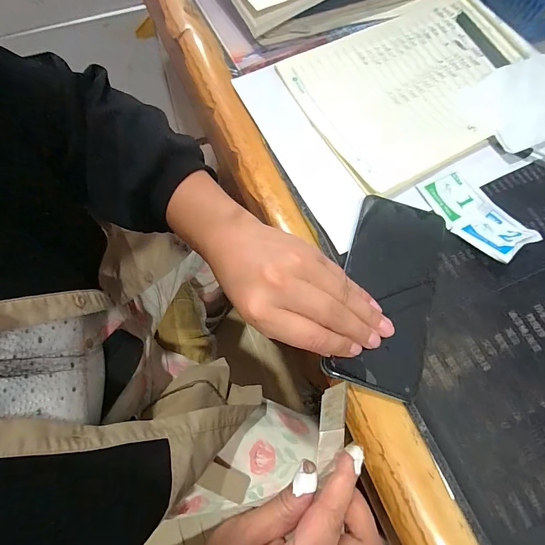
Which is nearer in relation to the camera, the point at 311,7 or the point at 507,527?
the point at 507,527

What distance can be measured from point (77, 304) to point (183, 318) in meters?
0.31

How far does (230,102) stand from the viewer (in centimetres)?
34.5

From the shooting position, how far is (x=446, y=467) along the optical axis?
0.831 ft

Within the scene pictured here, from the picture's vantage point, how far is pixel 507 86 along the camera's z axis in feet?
1.20

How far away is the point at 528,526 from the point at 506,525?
0.01 meters

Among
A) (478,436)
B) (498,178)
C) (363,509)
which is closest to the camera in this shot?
(363,509)

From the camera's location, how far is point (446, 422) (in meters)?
0.26

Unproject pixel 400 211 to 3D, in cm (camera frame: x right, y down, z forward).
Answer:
(11.0, -5.4, 31.2)

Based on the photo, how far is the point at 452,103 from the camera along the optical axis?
0.37 m

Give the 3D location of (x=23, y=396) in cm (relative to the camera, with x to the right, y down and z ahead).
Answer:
(-17.6, 8.7, 22.9)

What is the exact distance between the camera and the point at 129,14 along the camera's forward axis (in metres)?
0.76

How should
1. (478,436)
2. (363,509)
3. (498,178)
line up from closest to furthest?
1. (363,509)
2. (478,436)
3. (498,178)

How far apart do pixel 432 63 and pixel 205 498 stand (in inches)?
22.75

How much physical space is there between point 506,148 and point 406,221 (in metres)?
0.14

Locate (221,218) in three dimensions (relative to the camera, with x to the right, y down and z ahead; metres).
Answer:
(-0.043, -0.044, 0.277)

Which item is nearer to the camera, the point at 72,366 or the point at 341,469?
the point at 341,469

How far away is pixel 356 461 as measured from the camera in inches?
8.90

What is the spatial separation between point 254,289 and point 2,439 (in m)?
0.19

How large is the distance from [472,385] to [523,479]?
0.07m

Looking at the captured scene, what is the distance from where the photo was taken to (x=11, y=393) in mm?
221

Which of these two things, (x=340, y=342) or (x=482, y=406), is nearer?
(x=340, y=342)

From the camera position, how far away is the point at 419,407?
0.860 feet
